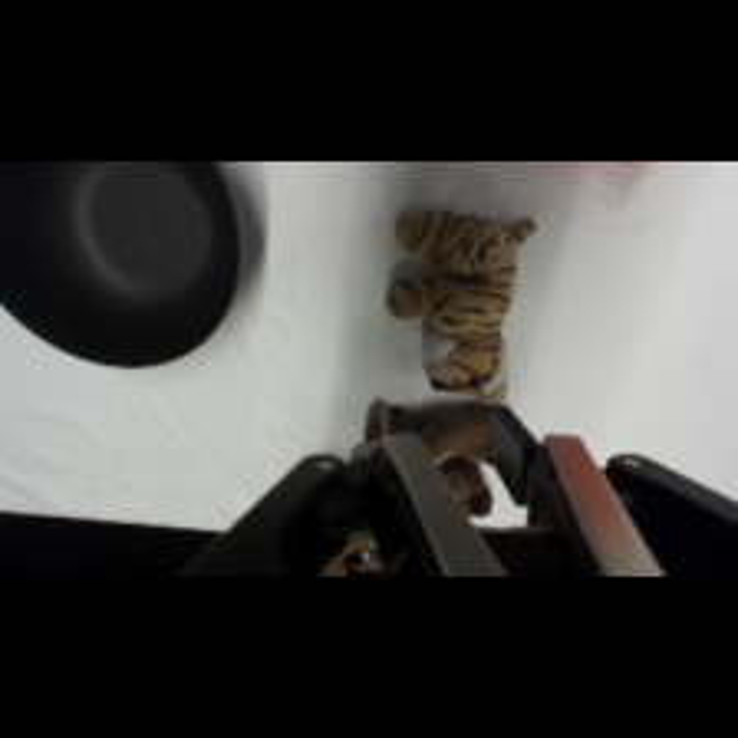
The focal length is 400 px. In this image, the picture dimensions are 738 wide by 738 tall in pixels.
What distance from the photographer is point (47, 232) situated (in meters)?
0.286

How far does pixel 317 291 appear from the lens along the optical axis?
316mm

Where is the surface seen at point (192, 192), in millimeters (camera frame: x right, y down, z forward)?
(-129, -132, 289)

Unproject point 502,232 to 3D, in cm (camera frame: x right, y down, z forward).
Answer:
(7.8, -8.4, 23.6)

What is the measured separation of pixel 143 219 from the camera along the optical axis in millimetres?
296

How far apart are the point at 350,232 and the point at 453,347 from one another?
0.116 metres

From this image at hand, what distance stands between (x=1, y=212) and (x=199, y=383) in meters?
0.172

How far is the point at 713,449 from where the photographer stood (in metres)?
0.364

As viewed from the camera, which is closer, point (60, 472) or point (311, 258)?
point (311, 258)

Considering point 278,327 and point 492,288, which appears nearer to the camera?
point 492,288

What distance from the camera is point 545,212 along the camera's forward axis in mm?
292

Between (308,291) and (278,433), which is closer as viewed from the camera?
(308,291)

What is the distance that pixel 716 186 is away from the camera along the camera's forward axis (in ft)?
0.931

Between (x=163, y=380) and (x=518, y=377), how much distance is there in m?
0.307

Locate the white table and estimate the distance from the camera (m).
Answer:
[298, 413], 0.357 m

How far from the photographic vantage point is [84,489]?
39.1 centimetres

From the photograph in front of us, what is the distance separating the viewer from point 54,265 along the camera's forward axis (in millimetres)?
290

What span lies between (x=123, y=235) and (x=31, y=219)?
0.181ft
